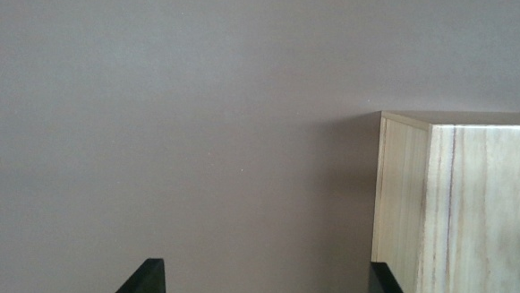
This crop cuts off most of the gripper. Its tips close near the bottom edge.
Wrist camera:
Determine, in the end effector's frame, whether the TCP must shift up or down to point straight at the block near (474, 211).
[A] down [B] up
A
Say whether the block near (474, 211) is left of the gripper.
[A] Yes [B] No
B
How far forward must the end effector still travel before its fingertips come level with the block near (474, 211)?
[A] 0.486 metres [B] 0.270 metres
B
